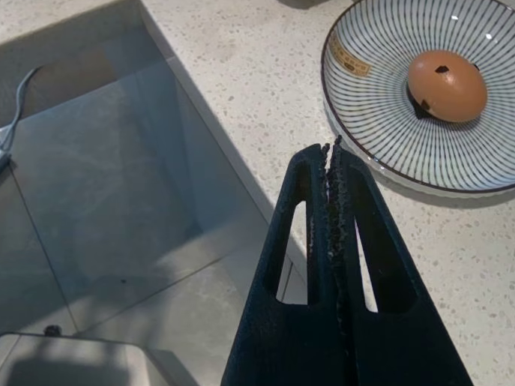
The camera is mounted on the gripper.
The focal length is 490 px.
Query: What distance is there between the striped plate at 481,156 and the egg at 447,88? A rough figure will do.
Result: roughly 6 cm
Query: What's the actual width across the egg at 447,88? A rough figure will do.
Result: roughly 6 cm
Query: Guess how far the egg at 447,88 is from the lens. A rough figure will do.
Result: roughly 32 cm
